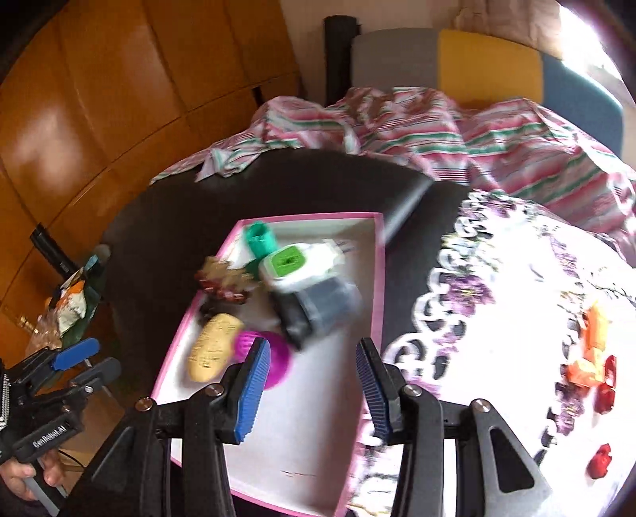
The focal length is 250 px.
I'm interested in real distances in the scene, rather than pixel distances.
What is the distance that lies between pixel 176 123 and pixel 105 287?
0.781 metres

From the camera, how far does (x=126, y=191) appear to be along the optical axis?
0.718 m

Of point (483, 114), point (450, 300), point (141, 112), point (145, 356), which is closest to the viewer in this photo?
point (450, 300)

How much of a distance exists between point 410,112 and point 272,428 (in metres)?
0.777

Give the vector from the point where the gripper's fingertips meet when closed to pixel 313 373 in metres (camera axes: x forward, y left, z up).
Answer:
(0.071, 0.001, -0.046)

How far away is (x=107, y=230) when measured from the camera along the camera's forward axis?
0.593 meters

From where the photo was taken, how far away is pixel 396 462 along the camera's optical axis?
0.139m

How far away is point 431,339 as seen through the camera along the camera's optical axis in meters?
0.198

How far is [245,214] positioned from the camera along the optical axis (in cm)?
39.5

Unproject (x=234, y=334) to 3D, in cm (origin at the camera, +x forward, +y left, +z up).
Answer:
(21.9, 7.4, -5.4)

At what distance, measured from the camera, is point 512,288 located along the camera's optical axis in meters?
0.206

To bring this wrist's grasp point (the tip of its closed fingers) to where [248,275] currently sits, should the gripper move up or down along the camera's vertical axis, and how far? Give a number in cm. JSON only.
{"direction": "up", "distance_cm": 3.9}

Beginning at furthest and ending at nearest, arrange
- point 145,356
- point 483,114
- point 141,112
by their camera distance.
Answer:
point 141,112 > point 483,114 > point 145,356

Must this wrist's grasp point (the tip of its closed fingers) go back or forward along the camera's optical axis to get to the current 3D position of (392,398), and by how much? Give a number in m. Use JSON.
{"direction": "back", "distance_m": 0.055}

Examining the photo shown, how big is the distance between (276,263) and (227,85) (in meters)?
1.131

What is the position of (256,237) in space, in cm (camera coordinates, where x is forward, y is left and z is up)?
(24.3, 5.7, 4.1)

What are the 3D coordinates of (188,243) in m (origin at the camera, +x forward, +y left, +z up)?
(0.385, 0.216, 0.059)

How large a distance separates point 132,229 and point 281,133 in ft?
1.547

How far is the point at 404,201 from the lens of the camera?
1.092 feet

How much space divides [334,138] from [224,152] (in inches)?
11.16

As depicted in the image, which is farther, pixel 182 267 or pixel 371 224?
pixel 182 267

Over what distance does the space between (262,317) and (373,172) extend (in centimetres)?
31.9

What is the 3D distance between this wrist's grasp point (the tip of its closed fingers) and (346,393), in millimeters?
84

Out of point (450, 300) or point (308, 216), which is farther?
point (308, 216)

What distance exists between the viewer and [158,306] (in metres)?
0.307

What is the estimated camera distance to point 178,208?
49.1 cm

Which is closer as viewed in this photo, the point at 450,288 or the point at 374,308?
the point at 374,308
